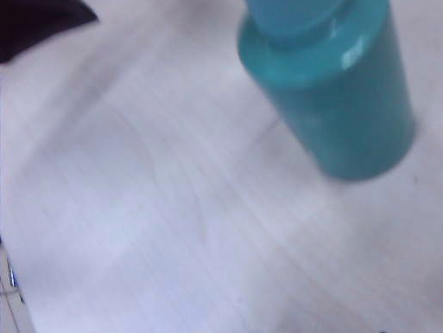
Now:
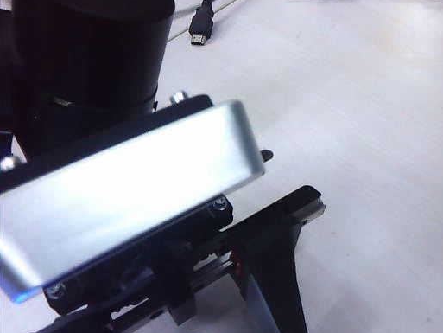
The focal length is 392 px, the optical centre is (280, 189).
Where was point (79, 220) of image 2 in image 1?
moved
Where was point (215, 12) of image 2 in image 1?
out of view
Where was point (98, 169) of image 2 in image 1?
moved
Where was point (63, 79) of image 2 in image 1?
moved
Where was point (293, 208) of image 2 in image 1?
moved
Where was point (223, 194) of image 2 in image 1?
moved
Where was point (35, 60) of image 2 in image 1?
moved
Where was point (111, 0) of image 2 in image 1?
moved
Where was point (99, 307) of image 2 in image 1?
moved
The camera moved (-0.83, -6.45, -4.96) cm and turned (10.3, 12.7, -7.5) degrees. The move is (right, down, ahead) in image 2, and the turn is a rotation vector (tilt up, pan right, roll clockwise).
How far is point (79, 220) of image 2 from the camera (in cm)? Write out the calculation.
In image 1: it moved, so can't triangulate
Depth by eye ≈ 8.2 cm
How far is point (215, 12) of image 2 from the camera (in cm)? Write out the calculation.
In image 1: out of view, so can't triangulate
Depth by eye ≈ 41.3 cm
